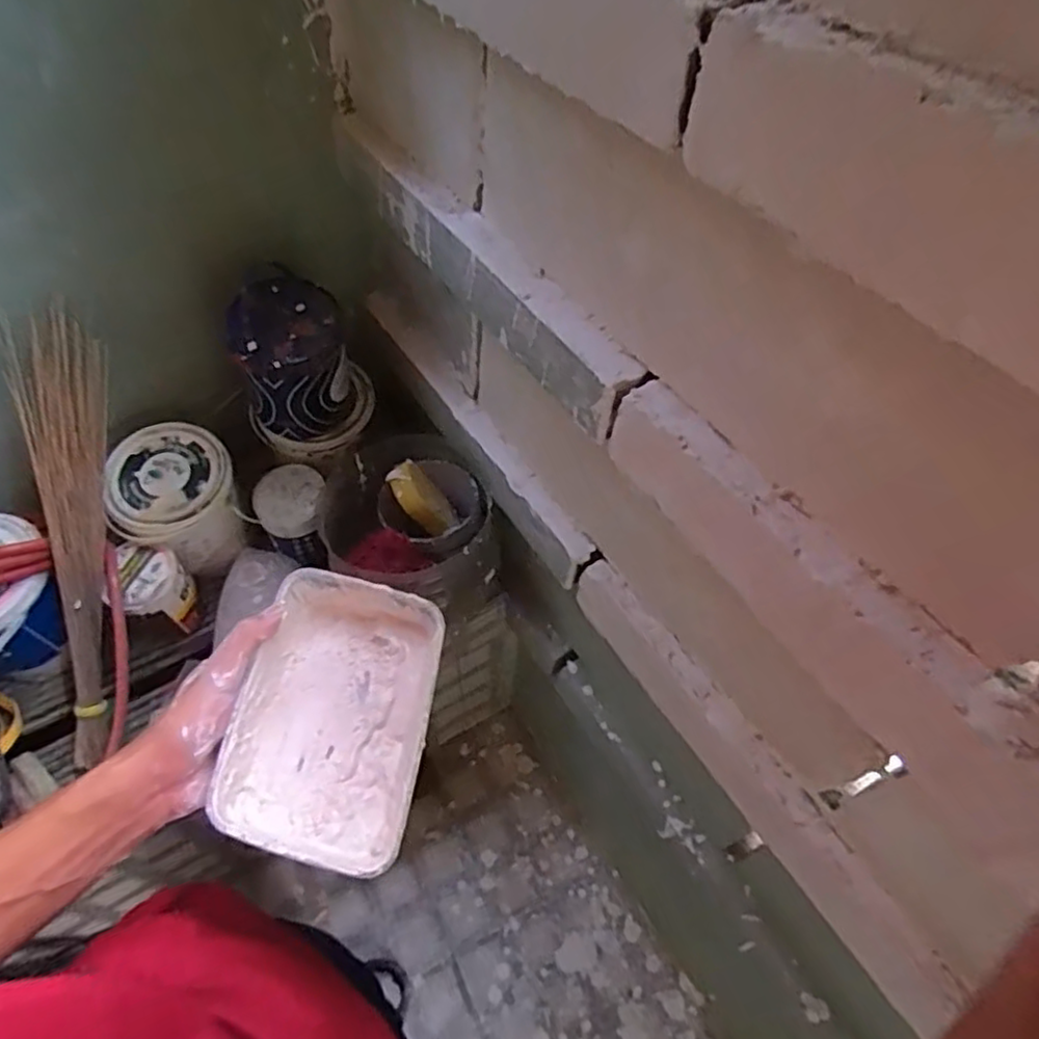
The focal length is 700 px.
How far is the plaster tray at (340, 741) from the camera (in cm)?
44.0
